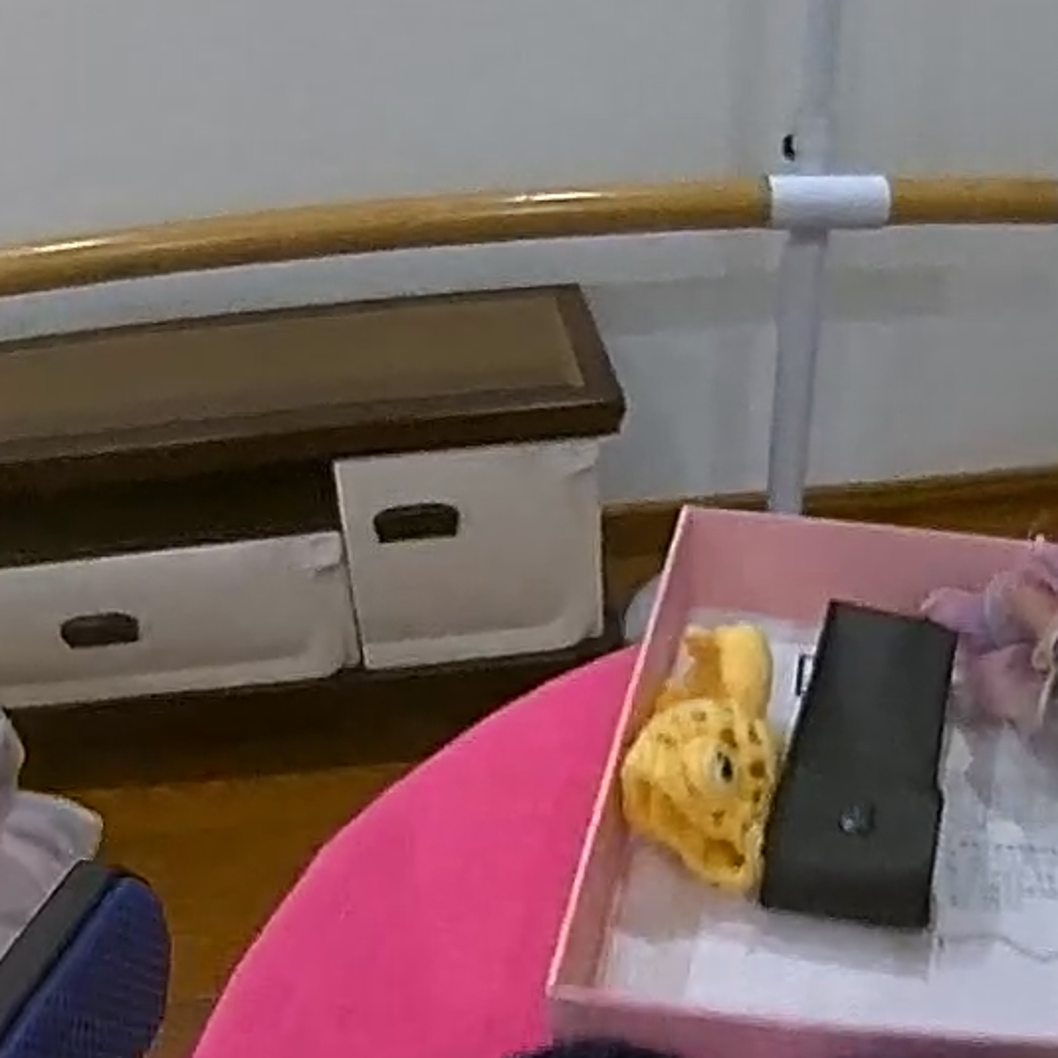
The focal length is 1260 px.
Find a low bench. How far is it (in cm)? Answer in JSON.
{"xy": [80, 456], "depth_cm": 125.5}
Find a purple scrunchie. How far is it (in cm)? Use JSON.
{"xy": [1031, 625], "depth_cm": 47.5}
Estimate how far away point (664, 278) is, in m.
1.649
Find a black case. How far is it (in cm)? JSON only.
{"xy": [862, 763], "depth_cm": 44.2}
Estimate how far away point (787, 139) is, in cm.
145.4
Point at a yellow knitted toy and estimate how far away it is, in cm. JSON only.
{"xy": [704, 753], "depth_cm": 43.2}
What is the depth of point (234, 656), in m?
1.471
